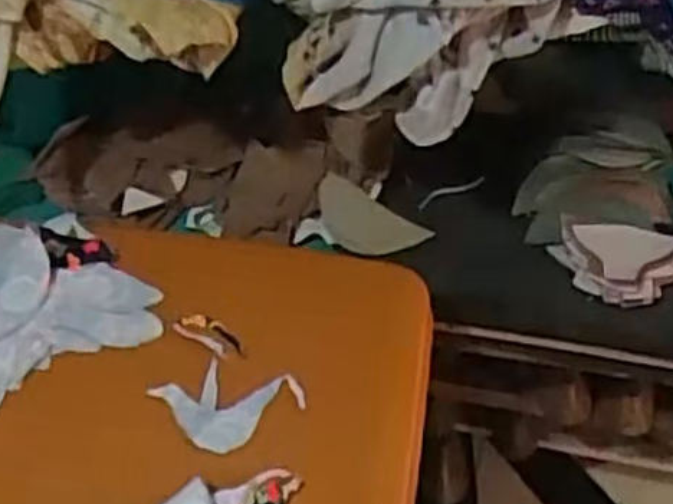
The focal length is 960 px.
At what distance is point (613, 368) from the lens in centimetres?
79.5

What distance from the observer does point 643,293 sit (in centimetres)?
76.4

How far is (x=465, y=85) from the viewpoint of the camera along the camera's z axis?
2.120 feet

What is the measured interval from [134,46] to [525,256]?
364 millimetres

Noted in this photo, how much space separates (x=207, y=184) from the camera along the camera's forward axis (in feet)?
3.001

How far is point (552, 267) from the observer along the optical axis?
0.802 metres

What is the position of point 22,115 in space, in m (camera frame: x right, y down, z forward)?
(-0.311, -0.138, 0.969)

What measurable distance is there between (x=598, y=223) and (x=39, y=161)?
52.5cm

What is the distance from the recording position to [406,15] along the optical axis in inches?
24.20

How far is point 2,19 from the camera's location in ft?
2.289

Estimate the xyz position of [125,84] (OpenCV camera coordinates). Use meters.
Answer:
(-0.212, -0.171, 0.971)

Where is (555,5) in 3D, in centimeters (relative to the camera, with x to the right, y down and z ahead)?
(14.4, -16.1, 60.2)

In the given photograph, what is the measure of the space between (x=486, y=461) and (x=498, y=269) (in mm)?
597

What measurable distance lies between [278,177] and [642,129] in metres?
0.331

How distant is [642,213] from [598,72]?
0.728 ft

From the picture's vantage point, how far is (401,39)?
0.624m

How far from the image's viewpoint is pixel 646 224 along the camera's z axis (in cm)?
79.4
